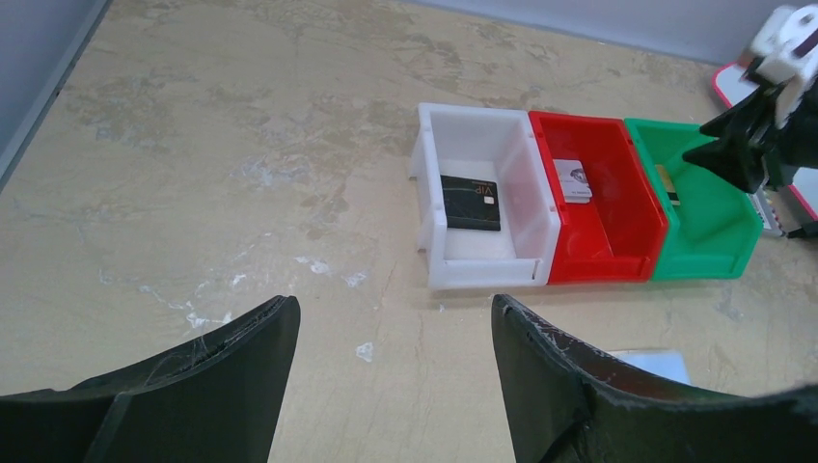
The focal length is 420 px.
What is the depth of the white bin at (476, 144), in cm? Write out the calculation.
Real size ≈ 18.3 cm
Edges: (483, 108), (488, 287)
Apparent size = √((488 - 483)² + (287 - 108)²) = 179 px
Distance from the camera = focal length · real size / apparent size = 420 · 18.3 / 179 = 42.9 cm
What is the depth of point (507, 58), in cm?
60.6
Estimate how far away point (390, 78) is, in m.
0.538
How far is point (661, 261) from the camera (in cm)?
42.2
